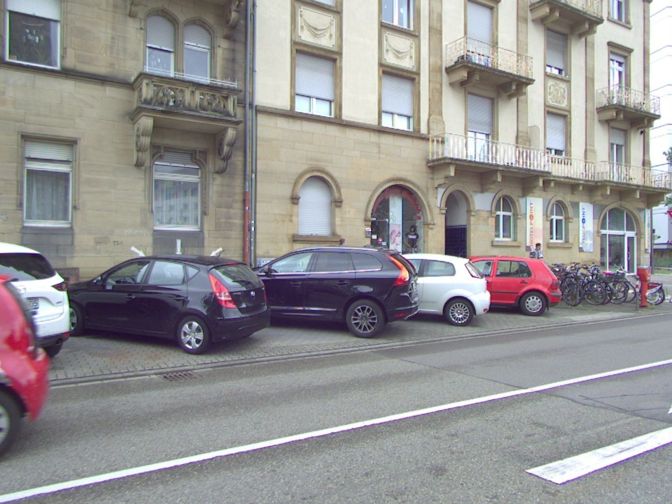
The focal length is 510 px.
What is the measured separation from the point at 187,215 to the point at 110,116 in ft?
11.1

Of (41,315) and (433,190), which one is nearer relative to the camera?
(41,315)

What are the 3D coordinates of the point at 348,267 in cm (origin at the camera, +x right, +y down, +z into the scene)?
(24, 29, 986)

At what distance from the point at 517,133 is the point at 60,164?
17.8m

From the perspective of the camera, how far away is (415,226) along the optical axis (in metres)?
19.5

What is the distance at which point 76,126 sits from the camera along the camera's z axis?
12281 millimetres

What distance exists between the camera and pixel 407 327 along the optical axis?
1056 cm

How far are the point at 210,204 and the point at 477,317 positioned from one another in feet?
25.3

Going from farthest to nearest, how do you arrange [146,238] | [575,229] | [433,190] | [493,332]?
1. [575,229]
2. [433,190]
3. [146,238]
4. [493,332]

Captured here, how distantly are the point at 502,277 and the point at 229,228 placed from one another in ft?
24.9

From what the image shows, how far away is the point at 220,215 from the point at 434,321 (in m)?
6.75

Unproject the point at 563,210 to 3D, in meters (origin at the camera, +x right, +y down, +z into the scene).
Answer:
(10.42, -1.83, 24.06)

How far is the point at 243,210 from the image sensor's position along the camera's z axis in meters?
14.7

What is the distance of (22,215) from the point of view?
11903 mm

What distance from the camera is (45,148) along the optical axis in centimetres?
1208

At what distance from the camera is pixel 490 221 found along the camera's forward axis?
832 inches

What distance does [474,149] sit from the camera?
21.0 metres

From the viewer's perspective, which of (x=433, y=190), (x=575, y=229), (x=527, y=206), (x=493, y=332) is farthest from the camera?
(x=575, y=229)

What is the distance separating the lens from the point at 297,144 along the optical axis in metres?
16.0

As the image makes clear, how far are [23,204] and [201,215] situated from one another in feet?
14.5

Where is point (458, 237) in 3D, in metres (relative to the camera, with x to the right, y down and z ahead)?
(4.88, -0.57, 20.76)

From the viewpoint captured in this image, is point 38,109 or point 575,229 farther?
point 575,229

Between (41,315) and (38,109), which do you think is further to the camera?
(38,109)
